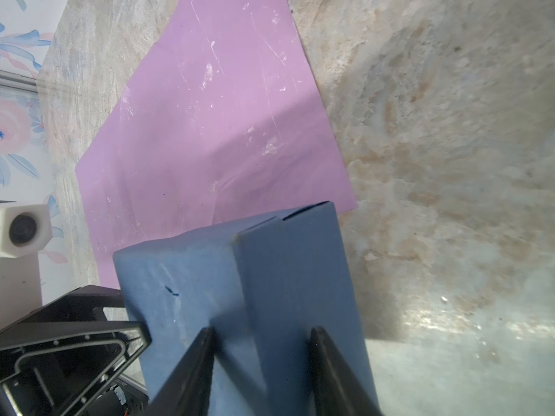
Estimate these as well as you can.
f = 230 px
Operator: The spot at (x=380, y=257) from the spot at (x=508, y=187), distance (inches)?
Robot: 3.1 inches
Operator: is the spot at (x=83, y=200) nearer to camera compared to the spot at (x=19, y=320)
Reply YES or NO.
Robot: NO
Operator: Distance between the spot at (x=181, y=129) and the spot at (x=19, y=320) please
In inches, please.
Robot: 8.5 inches
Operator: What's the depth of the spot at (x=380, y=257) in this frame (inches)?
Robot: 6.9 inches
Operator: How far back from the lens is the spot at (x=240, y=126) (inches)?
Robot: 9.1 inches
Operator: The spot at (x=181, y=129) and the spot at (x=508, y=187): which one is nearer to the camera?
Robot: the spot at (x=508, y=187)
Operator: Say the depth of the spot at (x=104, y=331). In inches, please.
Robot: 5.1 inches
